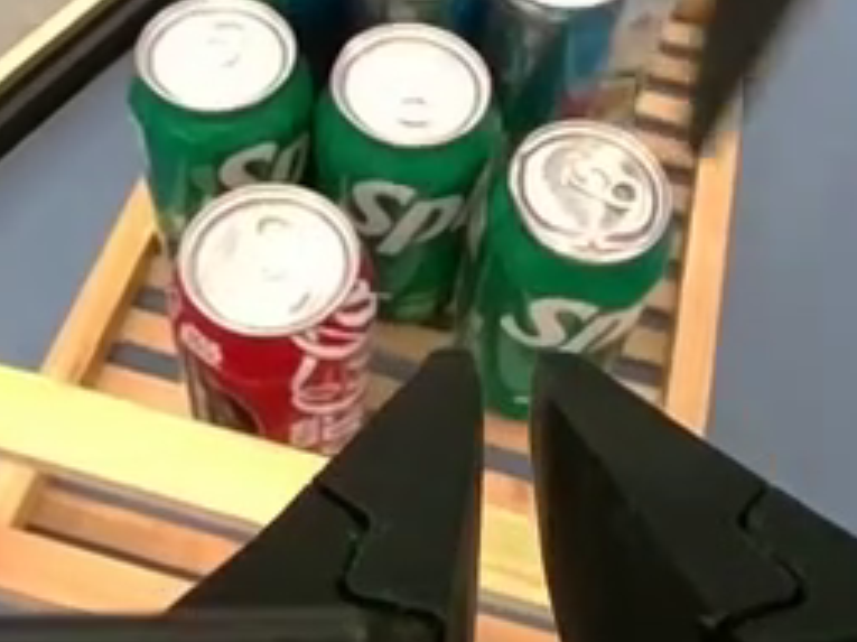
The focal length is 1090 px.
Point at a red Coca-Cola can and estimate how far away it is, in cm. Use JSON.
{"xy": [270, 294], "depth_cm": 32.9}
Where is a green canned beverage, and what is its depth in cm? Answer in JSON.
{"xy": [216, 85], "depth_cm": 37.5}
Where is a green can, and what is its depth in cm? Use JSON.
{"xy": [404, 149], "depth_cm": 36.2}
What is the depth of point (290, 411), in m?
0.349
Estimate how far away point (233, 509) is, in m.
0.246
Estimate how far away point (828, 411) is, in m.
0.455
